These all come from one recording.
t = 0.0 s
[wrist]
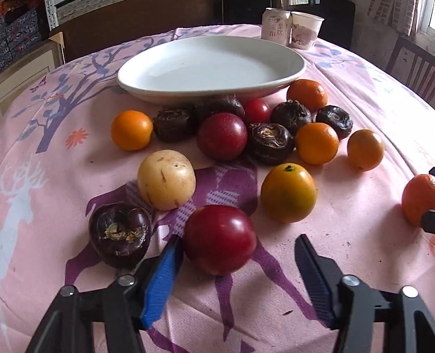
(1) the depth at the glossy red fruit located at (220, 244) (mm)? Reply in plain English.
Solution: The camera is 99 millimeters from the glossy red fruit located at (220, 244).
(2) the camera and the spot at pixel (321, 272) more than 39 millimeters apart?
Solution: Yes
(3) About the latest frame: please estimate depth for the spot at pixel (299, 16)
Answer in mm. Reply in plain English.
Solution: Somewhere near 339 millimeters.
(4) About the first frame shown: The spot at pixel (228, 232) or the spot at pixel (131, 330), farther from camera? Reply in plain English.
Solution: The spot at pixel (228, 232) sits farther back.
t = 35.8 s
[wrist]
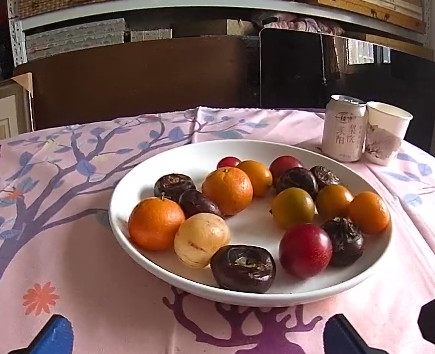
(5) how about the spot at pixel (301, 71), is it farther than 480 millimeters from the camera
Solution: Yes
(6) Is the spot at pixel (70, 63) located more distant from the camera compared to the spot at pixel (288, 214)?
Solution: Yes
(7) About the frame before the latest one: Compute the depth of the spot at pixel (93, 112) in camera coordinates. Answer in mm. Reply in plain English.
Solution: I'd say 241 millimeters.
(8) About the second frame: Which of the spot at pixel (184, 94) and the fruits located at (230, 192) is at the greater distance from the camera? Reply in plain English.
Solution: The spot at pixel (184, 94) is further away.
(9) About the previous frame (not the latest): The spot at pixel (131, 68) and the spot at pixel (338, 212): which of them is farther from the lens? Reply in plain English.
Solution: It would be the spot at pixel (131, 68).
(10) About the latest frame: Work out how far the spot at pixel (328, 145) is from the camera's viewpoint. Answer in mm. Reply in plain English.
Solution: I'd say 440 millimeters.
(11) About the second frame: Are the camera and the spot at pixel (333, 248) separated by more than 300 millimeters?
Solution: No
